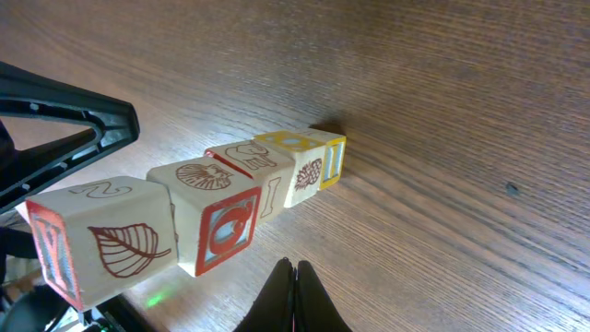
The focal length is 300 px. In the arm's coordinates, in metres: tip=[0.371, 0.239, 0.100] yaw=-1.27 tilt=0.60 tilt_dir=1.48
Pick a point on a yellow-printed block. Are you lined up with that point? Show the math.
Yellow-printed block: pixel (335, 141)
Going straight down, the gripper lands at: (386, 191)
Gap right in the image: about -0.027 m
Gap up in the image: about 0.030 m
Image right, in the arm's axes = (cos(yaw), sin(yaw)) = (cos(-1.27), sin(-1.27)) = (0.296, -0.955)
Image up, in the arm's axes = (-sin(yaw), cos(yaw)) = (0.955, 0.296)
Move = gap right * image right + gap up * image up = -0.027 * (0.296, -0.955) + 0.030 * (0.955, 0.296) = (0.021, 0.035) m
Target = tip + move = (0.371, 0.239) + (0.021, 0.035) = (0.392, 0.274) m
Distance to move = sqrt(0.021^2 + 0.035^2) = 0.041 m
Lined up (within 0.02 m)? 0.041 >= 0.02, so no
